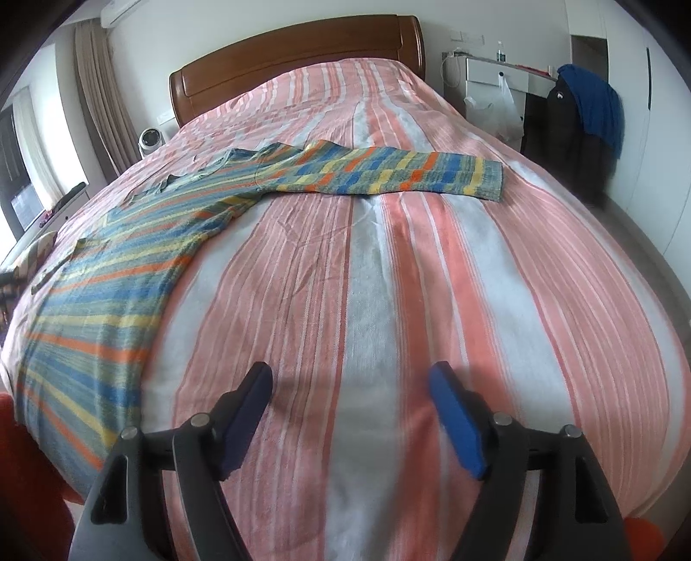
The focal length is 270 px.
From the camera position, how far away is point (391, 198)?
22.2 cm

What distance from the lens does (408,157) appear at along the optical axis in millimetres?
274

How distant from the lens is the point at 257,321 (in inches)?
5.68

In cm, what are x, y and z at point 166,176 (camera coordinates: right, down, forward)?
(-42.6, -27.6, 46.0)

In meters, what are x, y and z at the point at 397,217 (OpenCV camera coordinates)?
(0.037, -0.062, 0.201)

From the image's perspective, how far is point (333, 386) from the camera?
11.7cm

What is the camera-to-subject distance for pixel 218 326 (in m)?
0.14

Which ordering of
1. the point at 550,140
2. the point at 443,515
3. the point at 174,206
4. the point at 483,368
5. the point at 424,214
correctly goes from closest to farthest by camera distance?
the point at 443,515, the point at 483,368, the point at 424,214, the point at 174,206, the point at 550,140

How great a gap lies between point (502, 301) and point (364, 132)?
14.33 inches

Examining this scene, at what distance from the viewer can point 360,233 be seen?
19.3 cm

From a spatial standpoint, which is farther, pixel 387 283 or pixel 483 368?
pixel 387 283

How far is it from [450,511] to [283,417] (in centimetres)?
8.3

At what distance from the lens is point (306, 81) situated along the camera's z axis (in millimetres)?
1087

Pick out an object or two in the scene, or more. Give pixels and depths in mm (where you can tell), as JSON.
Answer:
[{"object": "bed", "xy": [388, 267], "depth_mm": 165}, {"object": "sweater", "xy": [142, 258], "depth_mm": 201}, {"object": "wooden headboard", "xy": [298, 65]}, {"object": "blue garment", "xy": [596, 104]}, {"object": "small white fan", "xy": [151, 140], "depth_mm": 1435}]

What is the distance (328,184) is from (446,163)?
0.429 feet

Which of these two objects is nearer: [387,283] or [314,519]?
[314,519]

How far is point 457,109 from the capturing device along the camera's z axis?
1.23 meters

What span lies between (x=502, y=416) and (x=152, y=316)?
0.20 metres
